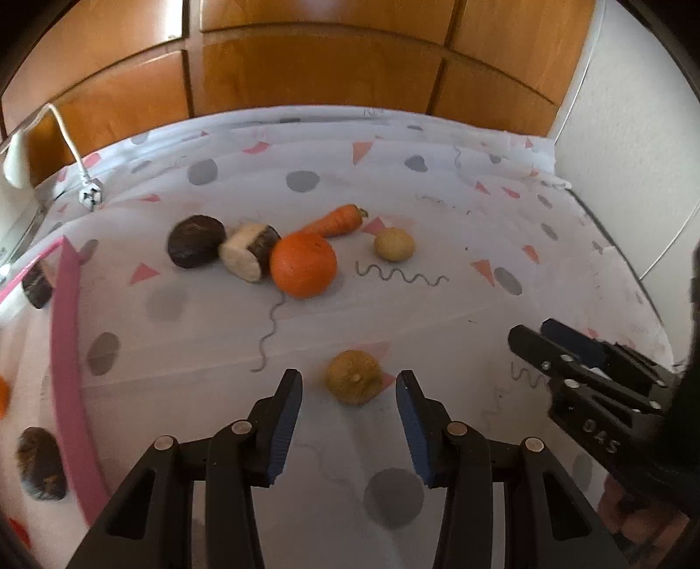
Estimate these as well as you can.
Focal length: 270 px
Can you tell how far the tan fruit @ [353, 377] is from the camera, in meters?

0.115 m.

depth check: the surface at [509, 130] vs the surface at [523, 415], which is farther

The surface at [509, 130].

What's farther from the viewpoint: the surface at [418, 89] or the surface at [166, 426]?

The surface at [418, 89].

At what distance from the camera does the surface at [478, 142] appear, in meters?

0.374 m.

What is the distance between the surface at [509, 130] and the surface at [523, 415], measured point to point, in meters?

0.584 m.

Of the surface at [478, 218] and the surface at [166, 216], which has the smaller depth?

The surface at [166, 216].

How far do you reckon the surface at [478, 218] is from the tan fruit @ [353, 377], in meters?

0.220 m.

